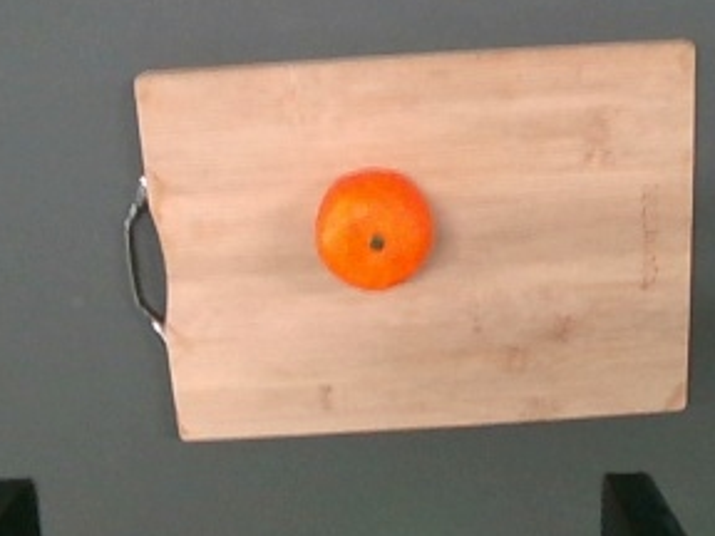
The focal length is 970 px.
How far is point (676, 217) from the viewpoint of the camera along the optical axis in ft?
1.903

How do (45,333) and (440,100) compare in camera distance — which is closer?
(440,100)

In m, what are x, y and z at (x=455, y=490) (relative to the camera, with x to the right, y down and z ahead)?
(0.066, 0.146, 0.656)

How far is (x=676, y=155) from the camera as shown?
567mm

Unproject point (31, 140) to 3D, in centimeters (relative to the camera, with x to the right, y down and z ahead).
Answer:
(-19.7, -7.8, 58.0)

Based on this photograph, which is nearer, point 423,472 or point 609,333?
point 609,333

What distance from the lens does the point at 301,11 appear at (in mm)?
553

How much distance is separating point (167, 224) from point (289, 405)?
0.140m

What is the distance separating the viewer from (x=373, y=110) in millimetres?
560

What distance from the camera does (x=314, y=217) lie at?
1.911ft

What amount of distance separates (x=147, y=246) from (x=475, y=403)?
0.229m

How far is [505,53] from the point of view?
1.802 ft

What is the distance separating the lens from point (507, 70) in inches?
21.73

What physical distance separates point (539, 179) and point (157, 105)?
0.231 m

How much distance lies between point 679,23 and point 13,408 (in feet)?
1.581

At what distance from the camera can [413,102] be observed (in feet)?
1.833

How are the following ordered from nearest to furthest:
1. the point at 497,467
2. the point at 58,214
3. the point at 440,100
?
the point at 440,100, the point at 58,214, the point at 497,467

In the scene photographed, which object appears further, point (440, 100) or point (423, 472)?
point (423, 472)

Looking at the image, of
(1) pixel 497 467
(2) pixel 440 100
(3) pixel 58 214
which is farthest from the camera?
(1) pixel 497 467

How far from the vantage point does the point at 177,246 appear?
1.938ft

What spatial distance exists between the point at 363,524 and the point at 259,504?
7.1 cm

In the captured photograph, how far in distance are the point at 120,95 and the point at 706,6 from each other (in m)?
0.351

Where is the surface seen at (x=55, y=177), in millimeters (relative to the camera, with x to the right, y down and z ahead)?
(-183, -56, 588)
